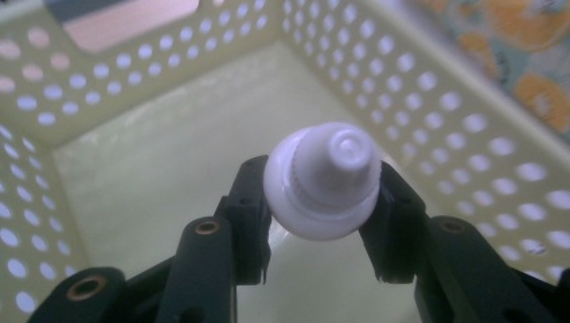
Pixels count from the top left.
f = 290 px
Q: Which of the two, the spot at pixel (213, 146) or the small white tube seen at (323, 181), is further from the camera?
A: spot at pixel (213, 146)
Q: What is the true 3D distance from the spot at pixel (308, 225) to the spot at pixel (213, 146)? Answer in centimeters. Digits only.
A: 14
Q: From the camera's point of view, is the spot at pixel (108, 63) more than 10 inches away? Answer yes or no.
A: No
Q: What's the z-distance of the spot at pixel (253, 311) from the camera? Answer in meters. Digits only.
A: 0.16
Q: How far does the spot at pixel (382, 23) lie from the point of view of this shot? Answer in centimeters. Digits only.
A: 15
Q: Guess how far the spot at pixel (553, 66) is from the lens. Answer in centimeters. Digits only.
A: 19
